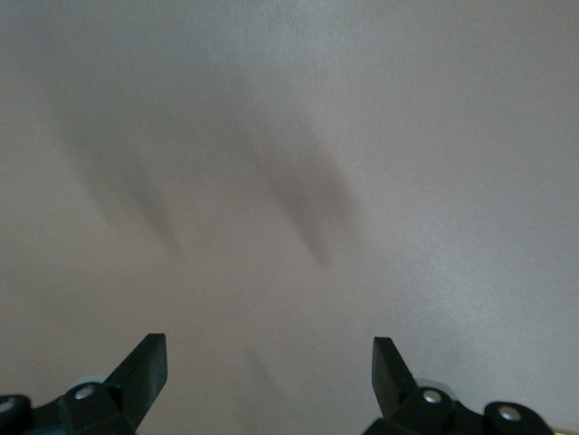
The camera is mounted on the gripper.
Query: Between the spot at pixel (401, 400) and the spot at pixel (317, 260), which is further from where the shot was taken?
Result: the spot at pixel (317, 260)
Query: the camera and the spot at pixel (218, 263) more than 20 in apart?
Result: no
Query: Give me the range from the camera to the spot at pixel (26, 354).
Result: ~10.4 in
